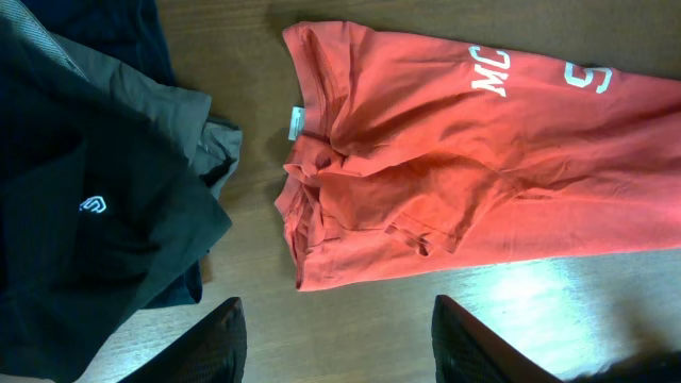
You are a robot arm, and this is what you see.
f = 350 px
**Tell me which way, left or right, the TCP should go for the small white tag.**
left

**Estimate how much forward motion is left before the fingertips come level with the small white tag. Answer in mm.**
272

